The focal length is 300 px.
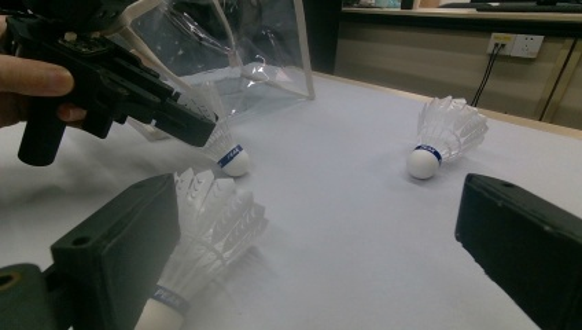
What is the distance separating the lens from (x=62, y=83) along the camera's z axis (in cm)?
17.5

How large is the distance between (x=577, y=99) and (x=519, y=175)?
1.265 metres

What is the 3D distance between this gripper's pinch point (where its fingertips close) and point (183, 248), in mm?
77

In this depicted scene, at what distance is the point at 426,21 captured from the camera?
4.715 ft

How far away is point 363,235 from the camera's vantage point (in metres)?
0.200

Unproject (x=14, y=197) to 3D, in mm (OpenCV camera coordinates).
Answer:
(-226, 27, 242)

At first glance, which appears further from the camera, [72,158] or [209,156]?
[72,158]

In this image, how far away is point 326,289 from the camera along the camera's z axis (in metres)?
0.164

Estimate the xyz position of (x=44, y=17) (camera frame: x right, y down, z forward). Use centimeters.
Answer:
(-15.5, -9.3, 18.7)

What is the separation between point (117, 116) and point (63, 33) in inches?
2.53

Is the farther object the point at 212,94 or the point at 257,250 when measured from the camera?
the point at 212,94

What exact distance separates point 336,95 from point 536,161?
269 mm

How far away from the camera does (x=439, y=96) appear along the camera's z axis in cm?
150.1

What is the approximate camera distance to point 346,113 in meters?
0.403

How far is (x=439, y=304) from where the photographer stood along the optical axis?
154mm

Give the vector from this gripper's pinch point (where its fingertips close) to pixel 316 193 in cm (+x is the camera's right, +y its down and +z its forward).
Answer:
(1.2, 1.7, 13.1)

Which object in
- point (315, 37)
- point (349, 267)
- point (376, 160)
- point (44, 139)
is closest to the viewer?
point (349, 267)

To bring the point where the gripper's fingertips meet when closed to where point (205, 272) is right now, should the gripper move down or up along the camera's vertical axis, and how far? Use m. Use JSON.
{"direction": "down", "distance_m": 0.049}

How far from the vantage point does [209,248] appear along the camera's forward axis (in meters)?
0.152

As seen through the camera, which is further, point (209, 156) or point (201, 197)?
point (209, 156)

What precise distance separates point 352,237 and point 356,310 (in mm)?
53

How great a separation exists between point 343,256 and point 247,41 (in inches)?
13.07

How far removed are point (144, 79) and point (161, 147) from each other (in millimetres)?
98

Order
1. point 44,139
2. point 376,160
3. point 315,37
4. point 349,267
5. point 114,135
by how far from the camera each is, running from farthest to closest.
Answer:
1. point 315,37
2. point 114,135
3. point 376,160
4. point 44,139
5. point 349,267

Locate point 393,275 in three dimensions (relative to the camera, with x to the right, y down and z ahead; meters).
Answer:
(0.059, 0.064, 0.171)

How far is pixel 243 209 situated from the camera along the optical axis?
0.159 metres

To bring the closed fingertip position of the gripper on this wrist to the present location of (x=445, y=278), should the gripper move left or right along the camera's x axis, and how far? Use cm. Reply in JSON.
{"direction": "right", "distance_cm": 7.9}
